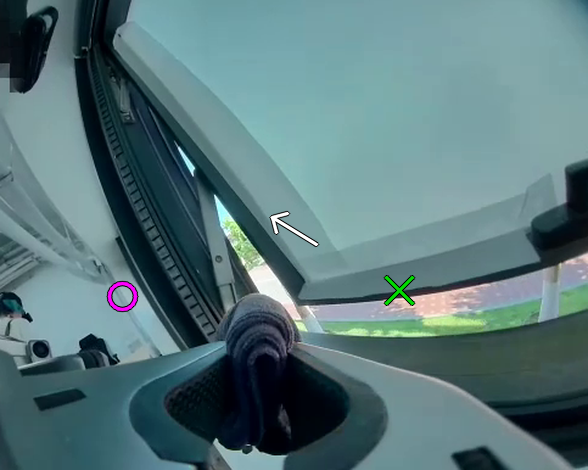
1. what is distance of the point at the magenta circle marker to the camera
2179 mm or so.
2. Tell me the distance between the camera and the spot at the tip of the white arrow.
Depth: 312 mm.
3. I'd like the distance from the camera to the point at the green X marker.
About 203 mm from the camera.
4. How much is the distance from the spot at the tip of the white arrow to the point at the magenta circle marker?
I get 3536 mm.
